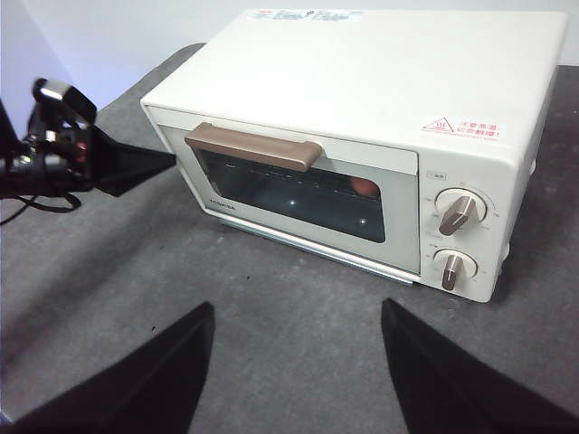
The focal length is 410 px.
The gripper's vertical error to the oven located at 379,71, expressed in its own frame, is 2.4 inches up.
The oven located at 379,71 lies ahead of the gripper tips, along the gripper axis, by 10.9 inches.
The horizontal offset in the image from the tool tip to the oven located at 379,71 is 2.8 inches to the right.
